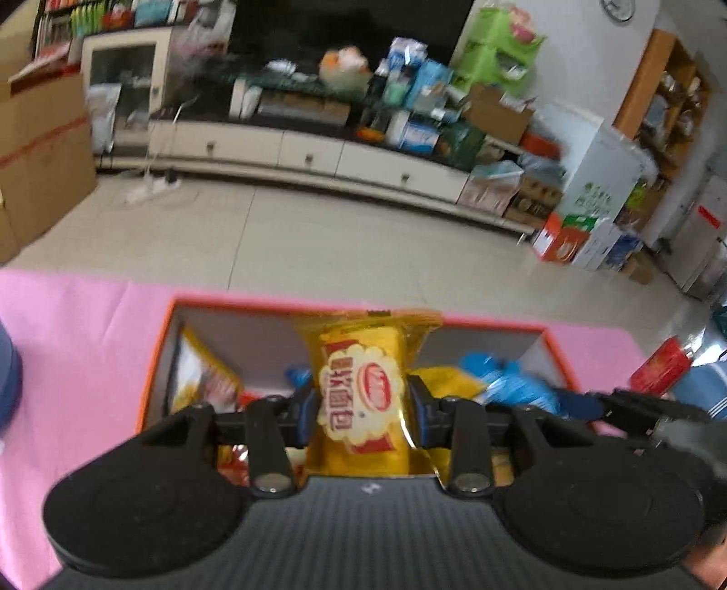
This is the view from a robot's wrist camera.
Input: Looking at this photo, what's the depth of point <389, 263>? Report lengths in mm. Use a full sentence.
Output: Point <389, 263> is at a depth of 1165 mm.
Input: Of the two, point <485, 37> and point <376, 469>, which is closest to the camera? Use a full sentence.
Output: In the depth comparison of point <485, 37> and point <376, 469>, the closer one is point <376, 469>.
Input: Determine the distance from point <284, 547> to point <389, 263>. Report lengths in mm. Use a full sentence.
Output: The distance of point <284, 547> from point <389, 263> is about 1139 mm.
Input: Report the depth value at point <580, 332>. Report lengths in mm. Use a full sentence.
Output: The distance between the camera and point <580, 332> comes out to 470 mm.
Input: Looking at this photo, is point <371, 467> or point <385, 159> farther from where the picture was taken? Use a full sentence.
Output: Comparing how far point <371, 467> and point <385, 159> are from the camera, the farther is point <385, 159>.
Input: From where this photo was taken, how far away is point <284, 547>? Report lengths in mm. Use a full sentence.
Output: The distance from the camera to point <284, 547> is 41 mm.
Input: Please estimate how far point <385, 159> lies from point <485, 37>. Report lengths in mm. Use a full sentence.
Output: The actual distance between point <385, 159> and point <485, 37> is close to 871 mm.
